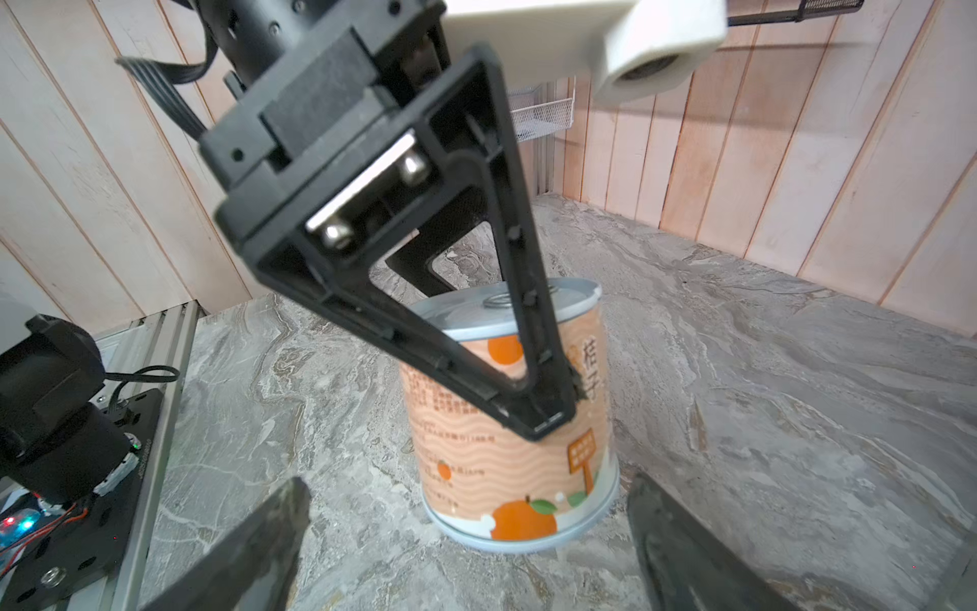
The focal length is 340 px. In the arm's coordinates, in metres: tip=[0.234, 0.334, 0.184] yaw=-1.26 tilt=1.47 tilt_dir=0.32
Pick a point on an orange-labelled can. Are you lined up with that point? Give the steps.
Orange-labelled can: pixel (509, 471)
Spot straight below the gripper: (462, 501)
Gap right in the picture ≈ 0.014 m
Gap up in the picture ≈ 0.003 m
Picture right, in the arm's axes = (cos(yaw), sin(yaw)) = (cos(-1.26), sin(-1.26)) = (0.306, -0.952)
Picture up, in the arm's axes = (-sin(yaw), cos(yaw)) = (0.952, 0.306)
Move = gap right × picture right + gap up × picture up = 0.014 × (0.306, -0.952) + 0.003 × (0.952, 0.306) = (0.007, -0.012) m
New position = tip + move = (0.234, 0.334) + (0.007, -0.012) = (0.241, 0.322) m
Length of the move = √(0.007² + (-0.012)²) = 0.014 m
Lined up (within 0.02 m)? 0.014 < 0.02, so yes
